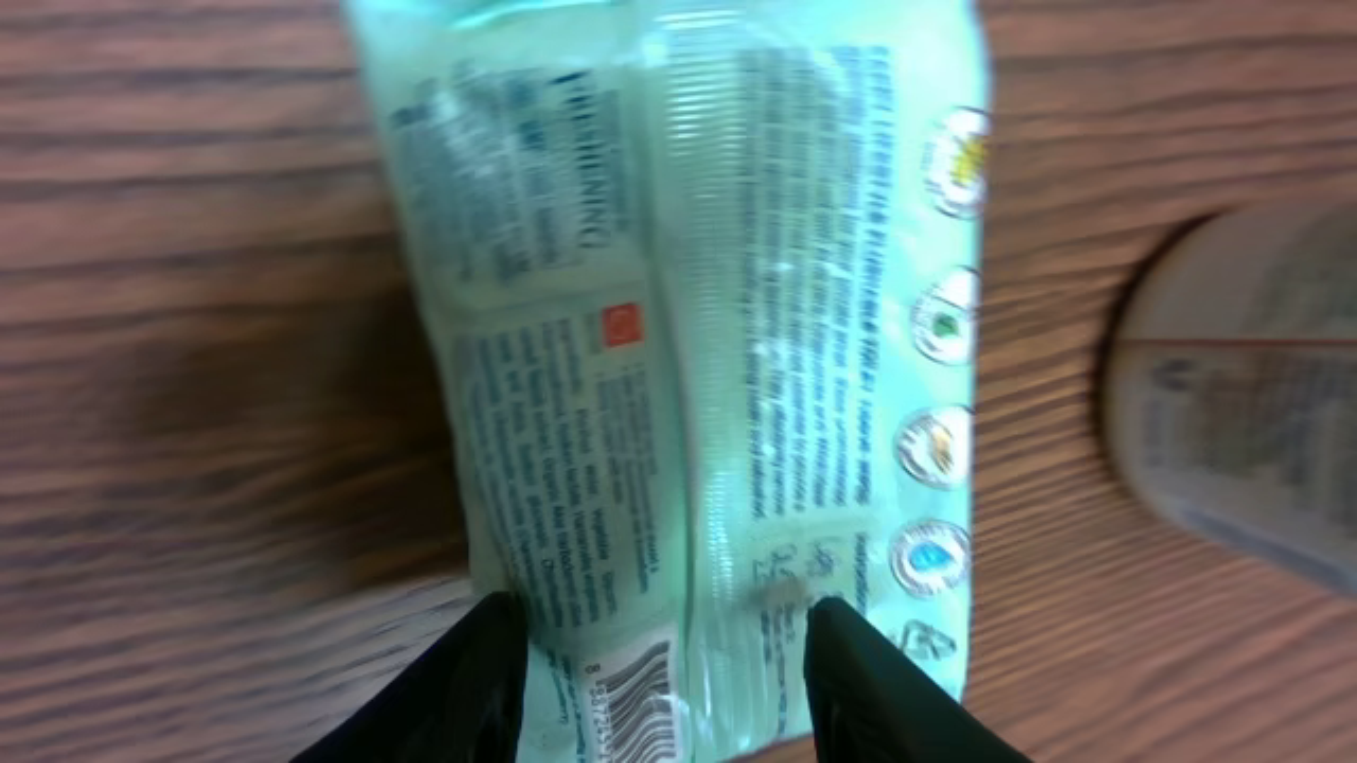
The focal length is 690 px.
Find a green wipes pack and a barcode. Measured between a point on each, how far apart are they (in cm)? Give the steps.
Green wipes pack: pixel (690, 166), depth: about 9.3 cm
Barcode: pixel (639, 702), depth: about 10.4 cm
Difference in the image plane: about 7.8 cm
Depth difference = 10.4 - 9.3 = 1.1 cm
Straight-line distance = sqrt(difference in the image plane^2 + depth difference^2) = sqrt(7.8^2 + 1.1^2) = 7.9 cm
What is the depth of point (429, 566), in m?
0.106
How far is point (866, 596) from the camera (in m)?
0.112
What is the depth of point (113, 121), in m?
0.084
